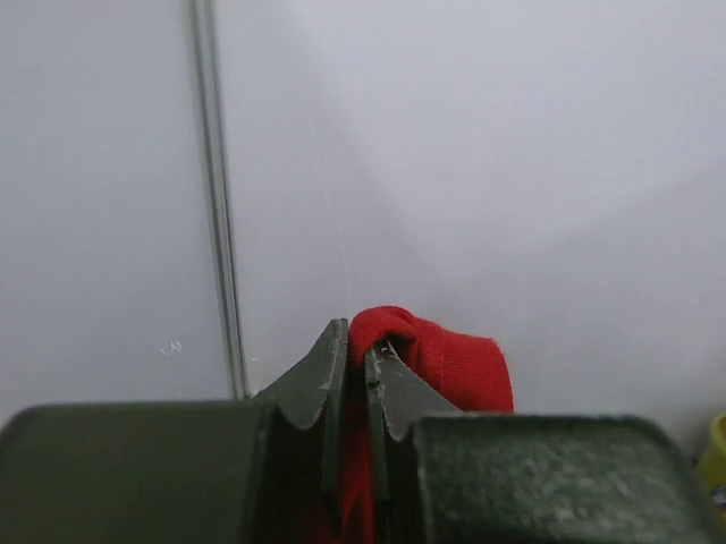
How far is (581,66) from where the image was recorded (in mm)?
590

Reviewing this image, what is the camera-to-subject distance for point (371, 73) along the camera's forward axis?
0.627 meters

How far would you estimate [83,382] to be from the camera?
1.626 feet

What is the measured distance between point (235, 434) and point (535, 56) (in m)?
0.680

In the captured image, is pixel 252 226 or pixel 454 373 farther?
pixel 252 226

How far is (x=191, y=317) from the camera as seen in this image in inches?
28.56

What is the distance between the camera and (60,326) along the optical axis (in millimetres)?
455

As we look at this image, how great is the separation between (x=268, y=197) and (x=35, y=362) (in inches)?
16.33

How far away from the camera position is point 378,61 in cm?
61.9

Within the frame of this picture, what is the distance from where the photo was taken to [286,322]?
873 mm

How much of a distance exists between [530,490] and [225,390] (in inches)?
37.46

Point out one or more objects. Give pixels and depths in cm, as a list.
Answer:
- metal frame post (216,193): 73.4 cm

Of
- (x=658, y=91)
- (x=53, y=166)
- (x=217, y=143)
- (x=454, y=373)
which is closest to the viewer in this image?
(x=454, y=373)

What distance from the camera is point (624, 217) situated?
26.38 inches

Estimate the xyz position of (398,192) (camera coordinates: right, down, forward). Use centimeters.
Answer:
(5.4, -13.4, 70.4)

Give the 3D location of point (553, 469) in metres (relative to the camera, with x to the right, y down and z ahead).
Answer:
(0.014, 0.014, 0.032)

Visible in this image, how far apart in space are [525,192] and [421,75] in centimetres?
23.3

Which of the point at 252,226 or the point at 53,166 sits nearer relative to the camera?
the point at 53,166
